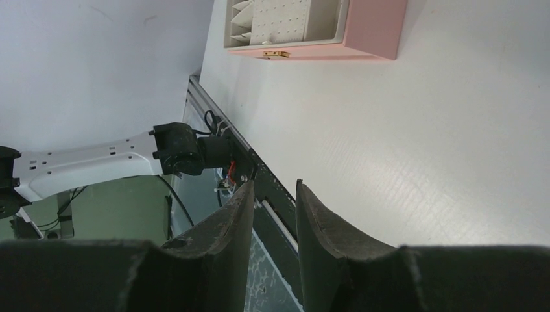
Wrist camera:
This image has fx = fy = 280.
The camera is separated from the point at (x=466, y=62) by 23 centimetres.
Comparing the point at (x=485, y=34) with the point at (x=486, y=288), the object at greater depth is the point at (x=485, y=34).
In camera coordinates, the point at (x=381, y=94) has a depth of 29 centimetres.
The distance from the camera to the point at (x=33, y=17) comes out to 53 centimetres.
From the lens, the point at (x=52, y=276) is about 3 centimetres away.
The point at (x=296, y=268) lies at roughly 42 centimetres from the camera.
distance from the point at (x=52, y=276) to the point at (x=466, y=62) is roughly 28 centimetres
